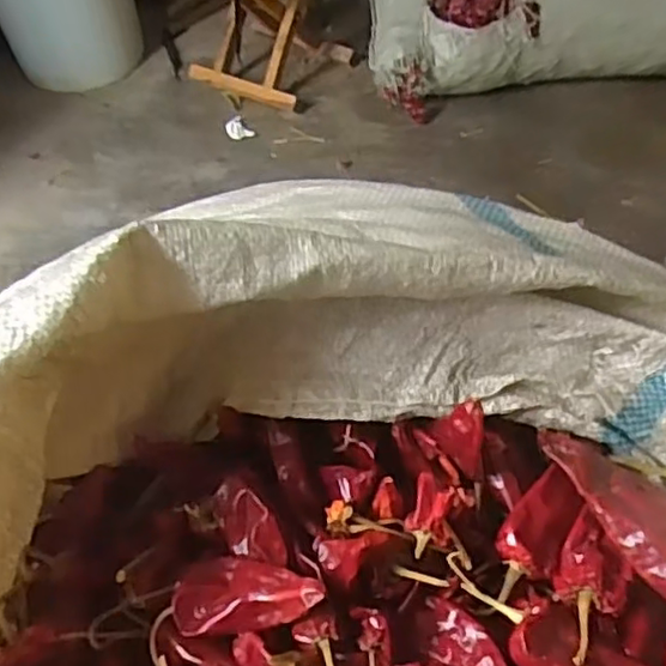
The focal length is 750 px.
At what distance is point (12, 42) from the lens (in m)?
1.560

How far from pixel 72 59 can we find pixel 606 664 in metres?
1.582

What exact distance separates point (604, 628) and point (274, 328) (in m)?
0.212

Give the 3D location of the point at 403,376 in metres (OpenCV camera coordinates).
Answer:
(0.035, 0.022, 0.370)

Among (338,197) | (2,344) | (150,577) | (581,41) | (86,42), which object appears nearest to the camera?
(2,344)

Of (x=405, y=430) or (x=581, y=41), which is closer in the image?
(x=405, y=430)

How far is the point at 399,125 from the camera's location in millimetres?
1445

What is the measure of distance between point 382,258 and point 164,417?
166 mm

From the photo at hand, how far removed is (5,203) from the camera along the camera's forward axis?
138.4cm

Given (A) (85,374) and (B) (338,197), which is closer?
(A) (85,374)

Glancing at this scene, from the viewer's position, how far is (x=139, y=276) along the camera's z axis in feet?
1.055

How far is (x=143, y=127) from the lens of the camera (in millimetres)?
1512

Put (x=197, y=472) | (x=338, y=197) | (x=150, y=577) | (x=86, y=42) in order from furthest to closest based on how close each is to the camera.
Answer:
(x=86, y=42) > (x=338, y=197) > (x=197, y=472) > (x=150, y=577)

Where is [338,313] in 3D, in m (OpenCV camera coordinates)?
(0.003, -0.010, 0.377)

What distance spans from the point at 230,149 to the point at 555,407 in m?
1.187

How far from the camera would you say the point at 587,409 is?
0.368m

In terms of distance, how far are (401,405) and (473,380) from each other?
0.130 ft

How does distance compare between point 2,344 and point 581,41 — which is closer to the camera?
point 2,344

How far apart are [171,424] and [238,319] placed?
7.0 cm

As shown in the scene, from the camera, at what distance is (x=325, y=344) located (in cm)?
37.5

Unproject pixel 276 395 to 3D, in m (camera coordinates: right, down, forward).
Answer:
(-0.028, 0.031, 0.370)

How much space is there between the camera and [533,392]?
14.60 inches

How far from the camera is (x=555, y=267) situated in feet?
1.085
